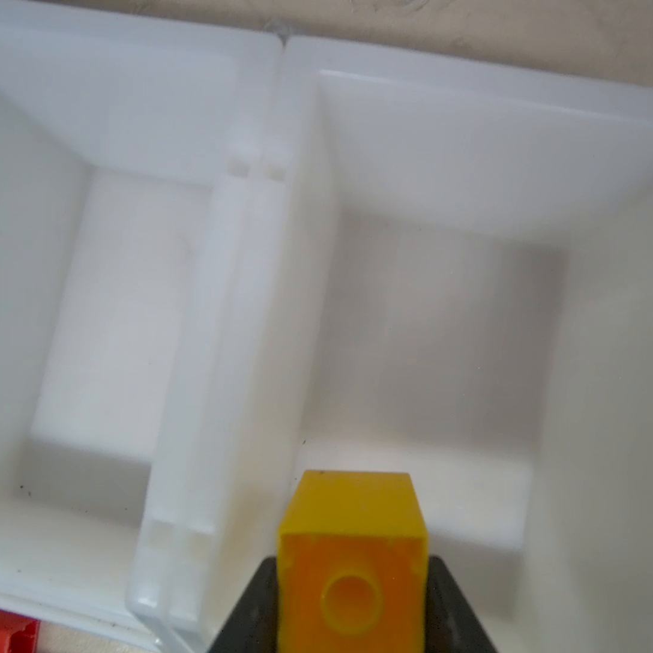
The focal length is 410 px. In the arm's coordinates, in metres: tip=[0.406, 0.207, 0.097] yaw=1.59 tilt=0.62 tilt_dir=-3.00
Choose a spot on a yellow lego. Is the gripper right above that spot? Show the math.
Yellow lego: at (353, 531)
Where the gripper would land: (348, 586)
Error right in the image ~ 0.002 m
Error up in the image ~ 0.015 m
Image right, in the arm's axes = (cos(yaw), sin(yaw)) = (cos(1.59), sin(1.59)) = (-0.019, 1.000)
Image up, in the arm's axes = (-sin(yaw), cos(yaw)) = (-1.000, -0.019)
Move = error right * image right + error up * image up = 0.002 * (-0.019, 1.000) + 0.015 * (-1.000, -0.019) = (-0.015, 0.002) m
New position = tip + move = (0.406, 0.207) + (-0.015, 0.002) = (0.391, 0.209) m
Distance to move = sqrt((-0.015)**2 + 0.002**2) = 0.015 m
Lined up (within 0.02 m)? 0.015 < 0.02, so yes
